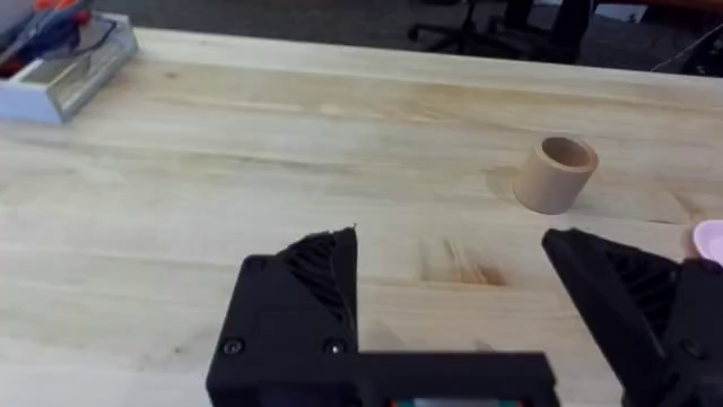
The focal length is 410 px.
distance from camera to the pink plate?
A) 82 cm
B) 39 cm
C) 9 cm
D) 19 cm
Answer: B
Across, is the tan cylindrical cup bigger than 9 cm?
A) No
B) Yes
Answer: A
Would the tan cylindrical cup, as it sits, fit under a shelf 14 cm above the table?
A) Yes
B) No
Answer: A
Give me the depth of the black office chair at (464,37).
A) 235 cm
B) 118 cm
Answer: A
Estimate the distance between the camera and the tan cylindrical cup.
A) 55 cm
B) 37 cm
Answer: B
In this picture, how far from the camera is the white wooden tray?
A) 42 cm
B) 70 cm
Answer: A
